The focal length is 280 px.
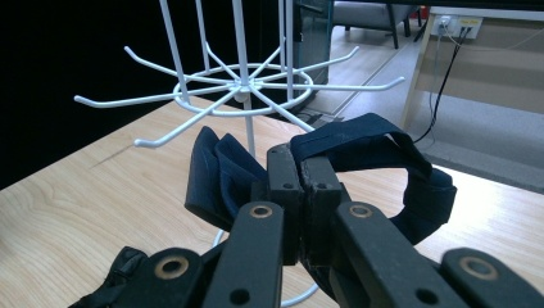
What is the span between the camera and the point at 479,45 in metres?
1.16

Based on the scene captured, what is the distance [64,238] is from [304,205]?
390 millimetres

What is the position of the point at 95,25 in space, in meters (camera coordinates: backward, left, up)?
(-0.829, 0.527, 0.386)

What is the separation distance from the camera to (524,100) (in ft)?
3.87

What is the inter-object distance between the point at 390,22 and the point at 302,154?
121.57 inches

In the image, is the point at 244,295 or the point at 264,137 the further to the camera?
the point at 264,137

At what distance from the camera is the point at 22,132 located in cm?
74.9

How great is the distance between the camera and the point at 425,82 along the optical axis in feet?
4.42

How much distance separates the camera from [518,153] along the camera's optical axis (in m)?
1.47

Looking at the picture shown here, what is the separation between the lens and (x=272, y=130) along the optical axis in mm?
530

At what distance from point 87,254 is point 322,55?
195.6cm

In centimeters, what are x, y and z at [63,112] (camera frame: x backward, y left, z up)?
(-82.1, 61.7, 12.3)

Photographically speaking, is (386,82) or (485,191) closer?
(485,191)

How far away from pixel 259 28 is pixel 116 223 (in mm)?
1232

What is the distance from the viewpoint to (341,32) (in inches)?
139.17

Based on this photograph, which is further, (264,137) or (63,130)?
(63,130)

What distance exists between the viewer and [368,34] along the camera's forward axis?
3472 mm
